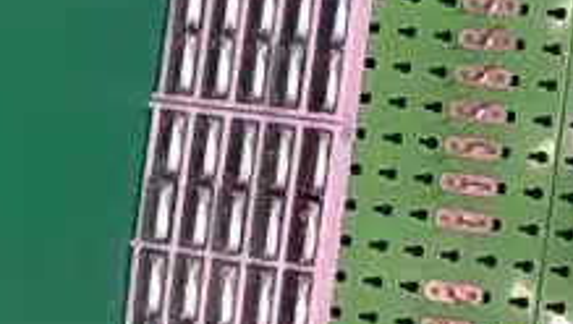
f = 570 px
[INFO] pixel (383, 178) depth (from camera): 766 millimeters
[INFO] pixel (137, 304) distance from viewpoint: 667 millimeters
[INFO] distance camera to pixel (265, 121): 644 millimeters
